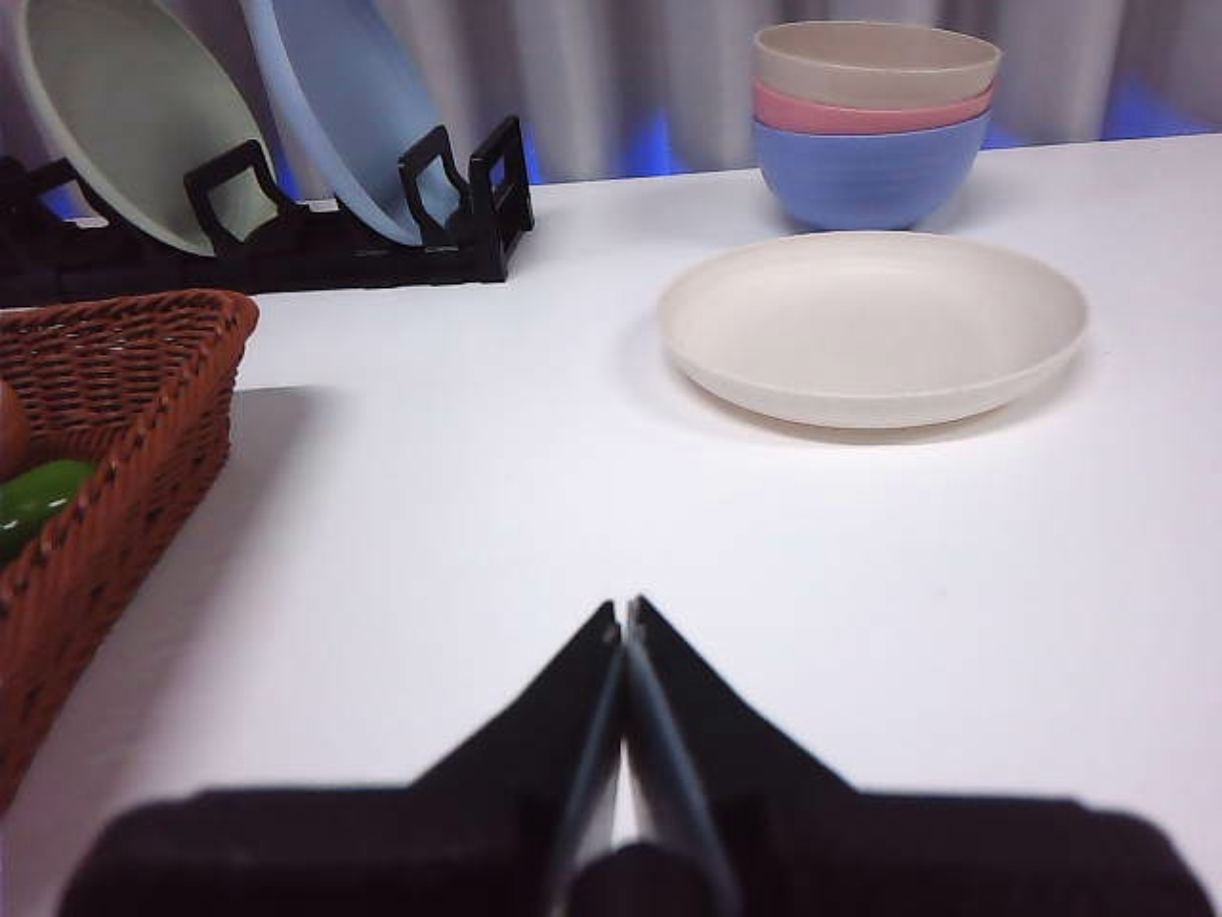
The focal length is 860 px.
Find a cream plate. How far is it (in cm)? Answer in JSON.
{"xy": [875, 327], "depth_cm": 44.0}
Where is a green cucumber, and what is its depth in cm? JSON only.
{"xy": [37, 499], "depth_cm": 29.9}
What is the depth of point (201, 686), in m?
0.276
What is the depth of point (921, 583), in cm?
28.6
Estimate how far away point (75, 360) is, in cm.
38.7
